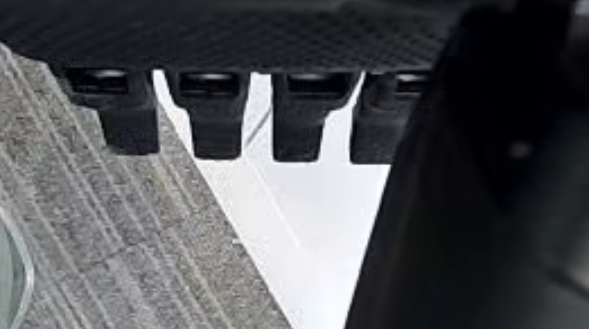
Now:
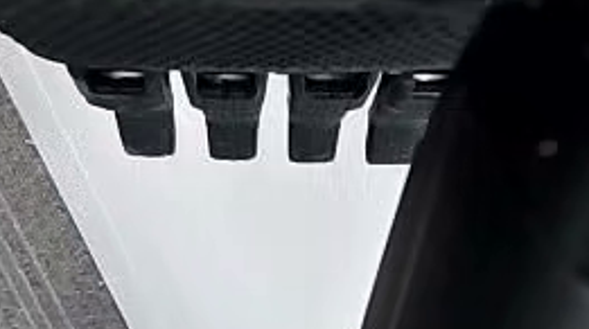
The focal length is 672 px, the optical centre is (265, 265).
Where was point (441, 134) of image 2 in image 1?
on the gripper
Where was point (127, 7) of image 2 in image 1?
on the gripper
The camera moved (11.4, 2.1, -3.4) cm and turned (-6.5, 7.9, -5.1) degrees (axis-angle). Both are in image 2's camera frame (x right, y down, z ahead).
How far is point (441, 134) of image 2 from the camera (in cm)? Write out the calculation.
In image 1: it moves with the camera, so can't triangulate
Estimated depth ≈ 5.0 cm
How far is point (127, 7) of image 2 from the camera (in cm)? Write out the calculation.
In image 1: it moves with the camera, so can't triangulate
Estimated depth ≈ 6.5 cm
